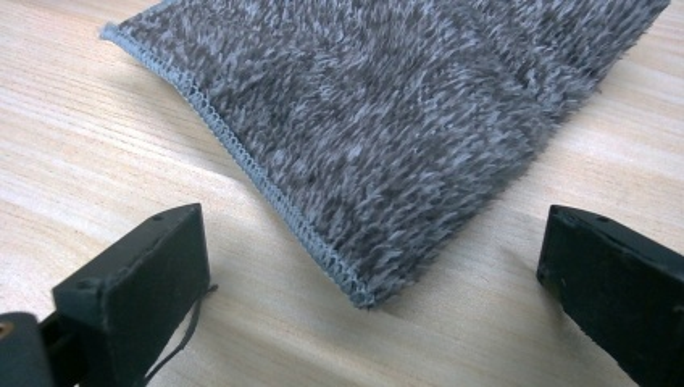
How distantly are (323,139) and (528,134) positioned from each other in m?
0.048

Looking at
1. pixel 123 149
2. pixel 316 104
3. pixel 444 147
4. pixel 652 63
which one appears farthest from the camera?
pixel 652 63

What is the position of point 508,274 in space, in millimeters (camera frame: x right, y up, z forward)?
(47, -23, 98)

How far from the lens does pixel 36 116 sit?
12.3cm

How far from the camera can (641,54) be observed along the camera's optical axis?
14.0cm

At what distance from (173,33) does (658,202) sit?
156 mm

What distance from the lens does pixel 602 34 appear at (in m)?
0.100

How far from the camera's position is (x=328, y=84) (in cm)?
9.8

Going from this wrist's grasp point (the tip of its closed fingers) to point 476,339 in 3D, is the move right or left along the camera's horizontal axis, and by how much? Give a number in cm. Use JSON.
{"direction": "right", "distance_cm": 2.6}

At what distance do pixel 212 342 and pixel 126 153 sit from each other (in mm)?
70

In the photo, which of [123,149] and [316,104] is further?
[123,149]

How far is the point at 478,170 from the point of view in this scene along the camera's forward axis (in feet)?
0.236

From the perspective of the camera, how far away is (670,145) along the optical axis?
0.389ft

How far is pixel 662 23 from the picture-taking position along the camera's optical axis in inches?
5.83

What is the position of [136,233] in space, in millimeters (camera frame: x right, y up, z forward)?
(-40, -8, 68)

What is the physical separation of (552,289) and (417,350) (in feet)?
0.125

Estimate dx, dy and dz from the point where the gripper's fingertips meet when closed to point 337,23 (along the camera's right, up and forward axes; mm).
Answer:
(-10, 61, 0)

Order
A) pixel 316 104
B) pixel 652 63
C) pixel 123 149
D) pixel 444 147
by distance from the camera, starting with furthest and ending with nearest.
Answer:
pixel 652 63 → pixel 123 149 → pixel 316 104 → pixel 444 147

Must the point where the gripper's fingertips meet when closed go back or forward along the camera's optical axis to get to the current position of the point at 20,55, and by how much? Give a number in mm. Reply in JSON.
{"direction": "forward", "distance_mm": 25}

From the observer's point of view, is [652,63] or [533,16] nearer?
[533,16]

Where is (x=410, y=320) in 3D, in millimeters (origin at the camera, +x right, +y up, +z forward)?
(18, -33, 92)

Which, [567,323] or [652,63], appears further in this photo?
[652,63]

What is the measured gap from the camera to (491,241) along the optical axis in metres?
0.102

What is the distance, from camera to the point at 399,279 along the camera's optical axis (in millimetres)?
70

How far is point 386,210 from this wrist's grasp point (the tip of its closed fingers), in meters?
0.041

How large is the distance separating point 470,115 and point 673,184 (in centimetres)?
8.7
